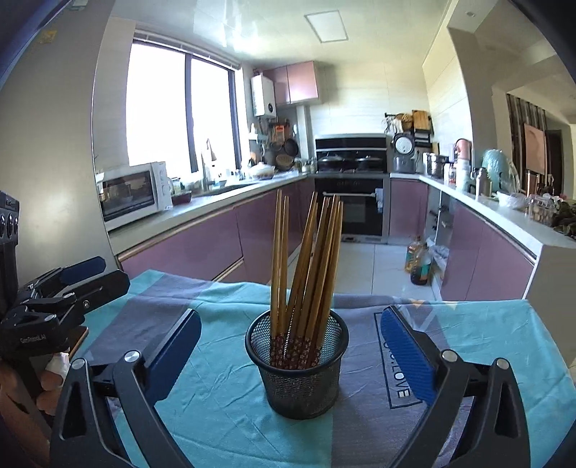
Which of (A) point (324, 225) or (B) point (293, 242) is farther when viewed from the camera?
(B) point (293, 242)

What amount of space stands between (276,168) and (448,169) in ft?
6.46

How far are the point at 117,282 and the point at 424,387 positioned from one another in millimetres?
181

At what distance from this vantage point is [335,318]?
19.7 cm

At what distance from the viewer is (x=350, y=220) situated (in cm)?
236.4

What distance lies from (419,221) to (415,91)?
66.83 inches

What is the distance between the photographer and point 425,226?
182.4 cm

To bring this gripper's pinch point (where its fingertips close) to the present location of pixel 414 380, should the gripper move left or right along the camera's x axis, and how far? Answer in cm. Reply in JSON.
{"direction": "right", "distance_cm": 4.9}

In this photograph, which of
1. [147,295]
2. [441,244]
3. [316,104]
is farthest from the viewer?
[316,104]

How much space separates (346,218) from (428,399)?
95.33 inches

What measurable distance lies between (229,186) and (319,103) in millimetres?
1713

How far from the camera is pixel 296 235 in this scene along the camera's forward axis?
87.60 inches

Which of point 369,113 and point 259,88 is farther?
point 369,113

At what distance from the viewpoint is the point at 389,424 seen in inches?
6.16

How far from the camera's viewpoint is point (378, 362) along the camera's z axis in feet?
0.78

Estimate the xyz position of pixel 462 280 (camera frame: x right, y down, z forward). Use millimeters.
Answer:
(927, 165, 916)

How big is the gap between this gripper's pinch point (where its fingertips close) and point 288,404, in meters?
0.12

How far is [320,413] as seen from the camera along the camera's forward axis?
7.22 inches

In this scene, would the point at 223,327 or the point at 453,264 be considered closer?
the point at 223,327

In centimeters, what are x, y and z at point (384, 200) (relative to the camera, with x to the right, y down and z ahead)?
(99.0, -51.4, 212.6)

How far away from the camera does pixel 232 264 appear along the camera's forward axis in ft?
3.97

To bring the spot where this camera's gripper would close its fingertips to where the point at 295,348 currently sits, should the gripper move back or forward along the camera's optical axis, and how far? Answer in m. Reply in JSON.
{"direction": "forward", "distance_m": 0.067}

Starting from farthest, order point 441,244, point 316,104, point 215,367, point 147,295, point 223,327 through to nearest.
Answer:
point 316,104, point 441,244, point 147,295, point 223,327, point 215,367

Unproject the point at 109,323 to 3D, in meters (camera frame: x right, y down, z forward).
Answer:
(-0.363, 0.149, 0.319)

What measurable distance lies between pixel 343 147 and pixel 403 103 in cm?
102.6

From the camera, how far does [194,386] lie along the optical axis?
22.2 centimetres

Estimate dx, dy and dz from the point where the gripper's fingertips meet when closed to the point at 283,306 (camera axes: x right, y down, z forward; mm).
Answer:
(-7, 19, 83)
